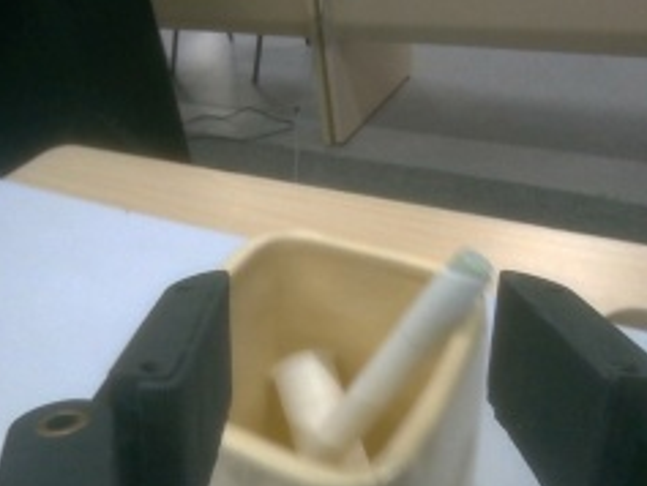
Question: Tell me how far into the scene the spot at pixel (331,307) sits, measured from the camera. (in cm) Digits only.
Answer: 21.2

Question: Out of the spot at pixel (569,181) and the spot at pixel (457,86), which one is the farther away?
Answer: spot at pixel (457,86)

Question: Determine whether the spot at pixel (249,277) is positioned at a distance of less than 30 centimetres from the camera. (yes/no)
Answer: Yes

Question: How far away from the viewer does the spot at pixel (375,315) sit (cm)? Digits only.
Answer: 20.5

